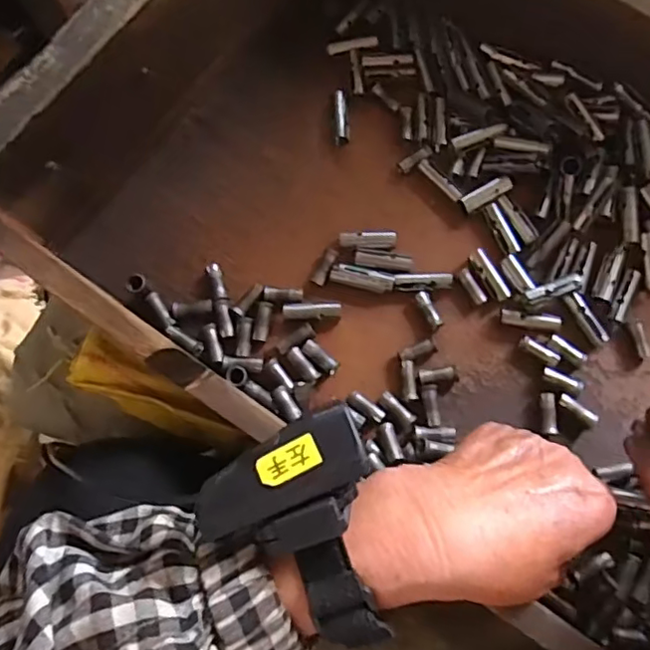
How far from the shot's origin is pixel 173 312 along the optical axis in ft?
1.244

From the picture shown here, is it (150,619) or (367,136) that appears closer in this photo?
(150,619)

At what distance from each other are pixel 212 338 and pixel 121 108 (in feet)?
0.490

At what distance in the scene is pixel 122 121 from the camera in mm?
370

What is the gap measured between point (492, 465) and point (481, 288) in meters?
0.134

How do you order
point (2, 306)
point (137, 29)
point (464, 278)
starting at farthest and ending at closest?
point (2, 306) > point (464, 278) > point (137, 29)

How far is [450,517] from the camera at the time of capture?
0.248 metres

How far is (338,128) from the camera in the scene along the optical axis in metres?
0.404

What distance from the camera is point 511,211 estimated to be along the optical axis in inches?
15.15

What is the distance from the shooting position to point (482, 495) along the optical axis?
0.847 feet

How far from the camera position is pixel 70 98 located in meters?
0.316

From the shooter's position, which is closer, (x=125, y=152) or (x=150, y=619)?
(x=150, y=619)

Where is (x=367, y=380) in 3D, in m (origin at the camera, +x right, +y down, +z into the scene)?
(0.027, 0.035, 0.374)

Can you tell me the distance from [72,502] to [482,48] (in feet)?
1.271

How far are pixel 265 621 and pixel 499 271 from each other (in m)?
0.247

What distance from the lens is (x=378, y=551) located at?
24.2cm

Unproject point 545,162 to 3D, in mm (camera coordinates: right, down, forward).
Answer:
(143, -105, 375)

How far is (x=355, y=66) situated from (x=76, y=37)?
0.187 meters

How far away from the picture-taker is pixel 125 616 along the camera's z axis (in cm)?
23.2

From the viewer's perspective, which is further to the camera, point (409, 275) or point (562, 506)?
point (409, 275)

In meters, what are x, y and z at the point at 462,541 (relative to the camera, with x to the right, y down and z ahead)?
(0.056, 0.088, 0.243)

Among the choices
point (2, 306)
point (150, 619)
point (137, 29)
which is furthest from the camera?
point (2, 306)

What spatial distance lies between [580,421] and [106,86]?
1.112 feet
